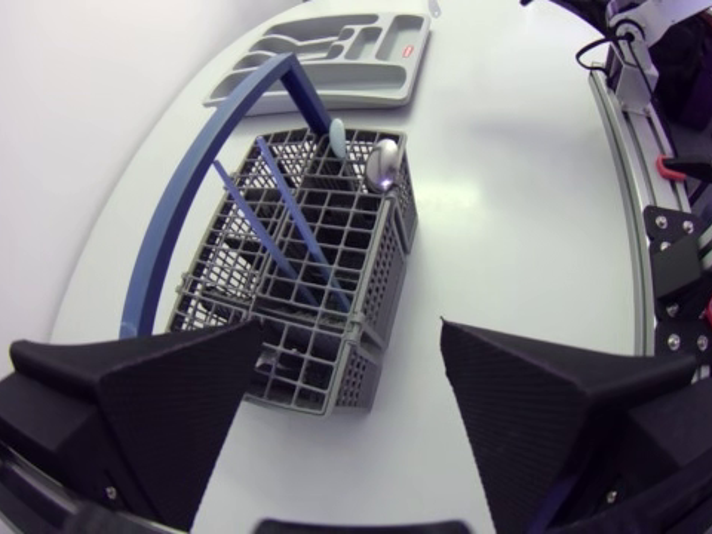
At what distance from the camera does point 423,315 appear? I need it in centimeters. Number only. 30.9
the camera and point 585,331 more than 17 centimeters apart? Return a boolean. true
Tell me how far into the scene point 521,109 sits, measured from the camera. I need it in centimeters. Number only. 38.1
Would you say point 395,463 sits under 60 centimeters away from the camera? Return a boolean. true
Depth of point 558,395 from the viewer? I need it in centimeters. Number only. 4.7
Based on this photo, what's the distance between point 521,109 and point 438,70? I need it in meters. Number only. 0.154
